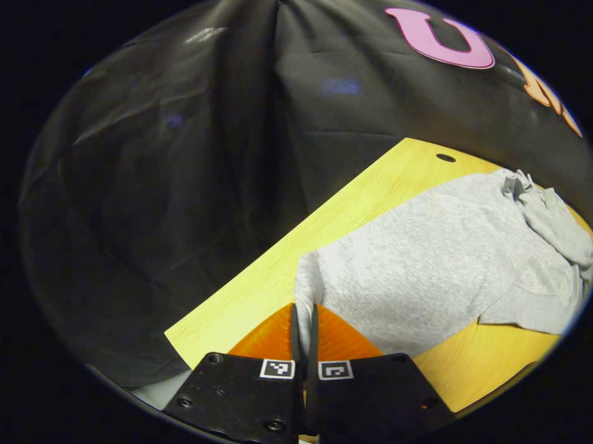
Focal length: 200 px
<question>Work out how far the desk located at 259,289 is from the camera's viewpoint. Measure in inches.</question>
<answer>Approximately 6.5in</answer>
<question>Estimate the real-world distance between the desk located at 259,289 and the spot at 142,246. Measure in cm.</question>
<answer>Approximately 35.6cm</answer>
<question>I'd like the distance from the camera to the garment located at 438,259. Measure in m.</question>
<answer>Approximately 0.151m</answer>
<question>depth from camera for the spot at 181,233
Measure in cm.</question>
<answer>Approximately 40.2cm</answer>
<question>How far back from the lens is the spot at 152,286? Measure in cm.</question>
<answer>Approximately 38.1cm</answer>
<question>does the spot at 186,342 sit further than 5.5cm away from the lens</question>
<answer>Yes</answer>
